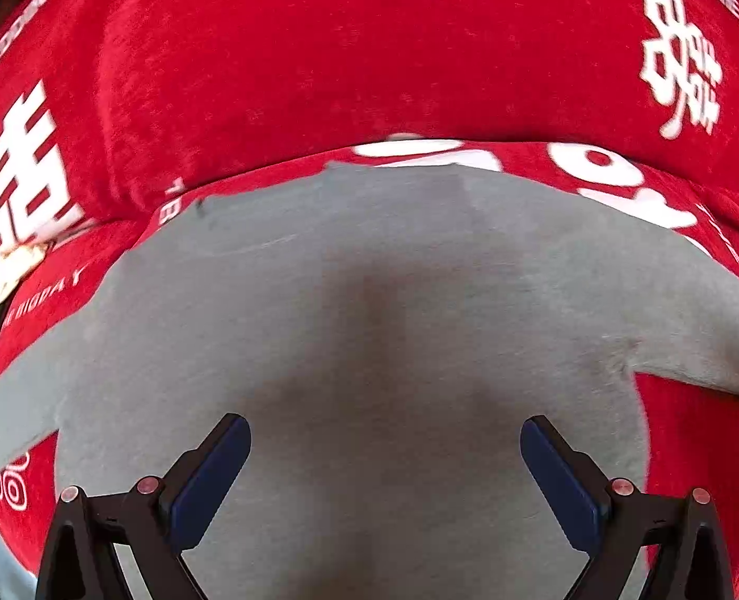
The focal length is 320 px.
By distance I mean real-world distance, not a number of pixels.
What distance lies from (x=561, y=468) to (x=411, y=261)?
0.441ft

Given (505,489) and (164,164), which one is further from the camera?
(164,164)

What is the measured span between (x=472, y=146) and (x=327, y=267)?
0.613ft

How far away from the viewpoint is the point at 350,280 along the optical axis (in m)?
0.184

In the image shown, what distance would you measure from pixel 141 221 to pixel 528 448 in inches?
18.87

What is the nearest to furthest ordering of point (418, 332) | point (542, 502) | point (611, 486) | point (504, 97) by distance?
1. point (611, 486)
2. point (542, 502)
3. point (418, 332)
4. point (504, 97)

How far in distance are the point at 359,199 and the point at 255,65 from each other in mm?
147

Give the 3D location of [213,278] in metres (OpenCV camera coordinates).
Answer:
(-0.110, -0.017, 0.209)

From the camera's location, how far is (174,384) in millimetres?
166

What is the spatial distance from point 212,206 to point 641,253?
14.00 inches

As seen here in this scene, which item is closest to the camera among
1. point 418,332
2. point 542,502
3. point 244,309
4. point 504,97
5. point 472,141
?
point 542,502

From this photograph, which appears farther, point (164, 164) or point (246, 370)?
point (164, 164)

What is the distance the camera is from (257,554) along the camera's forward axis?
0.111 metres

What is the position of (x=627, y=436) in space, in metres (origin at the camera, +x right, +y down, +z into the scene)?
(0.122, 0.062, 0.106)

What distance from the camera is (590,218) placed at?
185 millimetres

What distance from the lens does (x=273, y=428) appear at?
0.142m

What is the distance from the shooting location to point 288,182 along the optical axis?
271 mm

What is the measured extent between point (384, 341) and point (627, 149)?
1.112 feet

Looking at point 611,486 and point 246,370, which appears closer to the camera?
point 611,486

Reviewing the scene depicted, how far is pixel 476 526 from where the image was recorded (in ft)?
0.348

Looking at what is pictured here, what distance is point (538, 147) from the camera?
24.8cm

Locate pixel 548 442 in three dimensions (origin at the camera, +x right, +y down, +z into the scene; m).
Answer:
(0.056, 0.044, 0.083)

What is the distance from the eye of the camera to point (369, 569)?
4.06 inches
